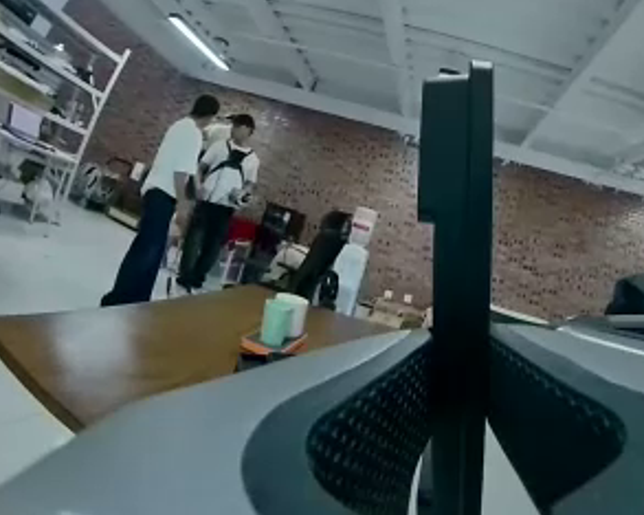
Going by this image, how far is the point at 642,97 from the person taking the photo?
1674 mm

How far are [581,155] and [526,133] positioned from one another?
2.601 ft

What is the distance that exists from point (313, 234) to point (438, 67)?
2420mm

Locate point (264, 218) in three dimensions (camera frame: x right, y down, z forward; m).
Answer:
(-0.636, -0.408, 3.926)

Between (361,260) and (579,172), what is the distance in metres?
2.821

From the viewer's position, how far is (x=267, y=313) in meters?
0.799

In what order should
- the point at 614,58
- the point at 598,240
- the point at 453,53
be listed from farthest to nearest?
the point at 598,240 → the point at 453,53 → the point at 614,58

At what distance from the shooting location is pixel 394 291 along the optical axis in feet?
12.717

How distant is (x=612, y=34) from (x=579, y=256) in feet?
9.044

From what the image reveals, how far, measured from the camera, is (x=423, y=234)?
3765 millimetres

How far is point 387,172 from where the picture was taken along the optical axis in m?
3.900

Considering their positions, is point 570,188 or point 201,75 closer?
point 570,188

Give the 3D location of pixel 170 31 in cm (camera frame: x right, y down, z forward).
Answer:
(-226.5, -270.8, 396.5)

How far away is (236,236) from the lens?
394.3 cm

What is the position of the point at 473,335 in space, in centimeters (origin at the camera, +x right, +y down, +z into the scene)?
(4.3, 2.6, 9.6)

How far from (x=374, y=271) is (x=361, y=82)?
7.631ft

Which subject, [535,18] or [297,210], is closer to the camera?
[535,18]

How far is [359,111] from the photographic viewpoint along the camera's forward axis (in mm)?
3982

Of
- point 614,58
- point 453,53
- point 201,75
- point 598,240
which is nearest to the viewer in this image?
point 614,58

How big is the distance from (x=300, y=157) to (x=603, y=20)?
368.5 cm

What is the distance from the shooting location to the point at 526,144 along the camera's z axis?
125.75 inches

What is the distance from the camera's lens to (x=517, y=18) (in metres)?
1.629

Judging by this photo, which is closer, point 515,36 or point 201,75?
point 515,36
